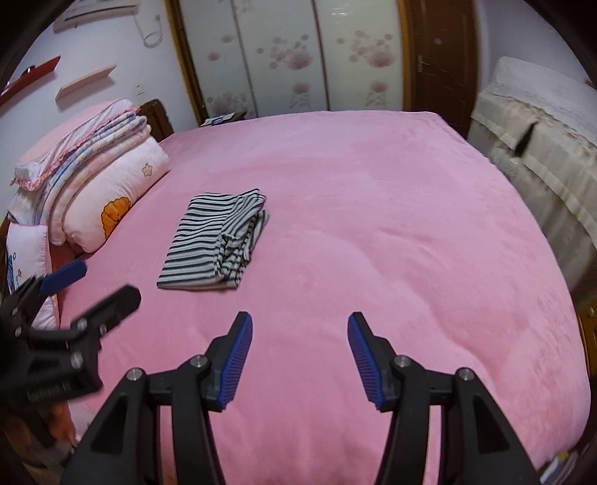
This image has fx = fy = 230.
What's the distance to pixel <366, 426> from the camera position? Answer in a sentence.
I'd say 9.1 inches.
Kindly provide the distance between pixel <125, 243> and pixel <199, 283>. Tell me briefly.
Approximately 17.4 inches.
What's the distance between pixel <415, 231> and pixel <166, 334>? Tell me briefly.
Approximately 21.9 inches.
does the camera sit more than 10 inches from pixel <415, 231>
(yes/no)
yes
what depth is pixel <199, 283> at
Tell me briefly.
Somewhere near 16.6 inches.
